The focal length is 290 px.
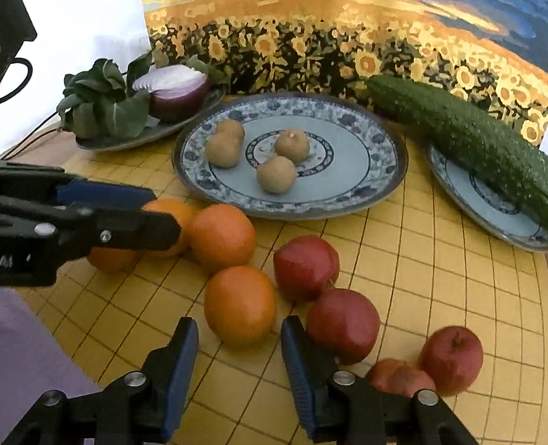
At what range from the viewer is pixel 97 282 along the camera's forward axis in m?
0.15

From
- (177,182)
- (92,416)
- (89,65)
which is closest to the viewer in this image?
(92,416)

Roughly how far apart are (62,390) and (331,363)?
0.13m

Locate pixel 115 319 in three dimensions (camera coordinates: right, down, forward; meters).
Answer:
(-0.084, 0.051, 0.130)

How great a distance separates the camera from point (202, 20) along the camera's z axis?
26.7 centimetres

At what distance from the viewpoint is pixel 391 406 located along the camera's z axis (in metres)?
0.07

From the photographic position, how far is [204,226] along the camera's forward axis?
13.2 cm

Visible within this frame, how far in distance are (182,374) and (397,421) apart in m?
0.07

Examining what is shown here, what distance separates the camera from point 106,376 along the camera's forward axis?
0.11 metres

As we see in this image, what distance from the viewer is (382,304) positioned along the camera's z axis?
13.3cm

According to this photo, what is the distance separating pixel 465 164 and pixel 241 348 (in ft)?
0.72

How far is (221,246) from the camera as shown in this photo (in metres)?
0.13

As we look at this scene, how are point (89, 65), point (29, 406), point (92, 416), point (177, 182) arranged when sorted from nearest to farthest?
point (92, 416)
point (29, 406)
point (177, 182)
point (89, 65)

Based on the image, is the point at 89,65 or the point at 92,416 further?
the point at 89,65

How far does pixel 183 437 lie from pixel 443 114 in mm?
257

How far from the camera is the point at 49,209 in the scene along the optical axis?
0.266 ft

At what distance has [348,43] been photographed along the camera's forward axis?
0.792ft

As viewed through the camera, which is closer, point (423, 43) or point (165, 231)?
point (165, 231)

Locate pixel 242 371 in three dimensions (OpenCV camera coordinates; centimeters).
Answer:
(-1.3, 6.5, 11.3)

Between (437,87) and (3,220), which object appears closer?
(3,220)

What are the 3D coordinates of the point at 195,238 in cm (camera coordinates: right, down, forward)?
(-3.7, 0.7, 13.3)

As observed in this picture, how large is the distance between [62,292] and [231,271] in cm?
11.9

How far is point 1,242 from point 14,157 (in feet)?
1.45
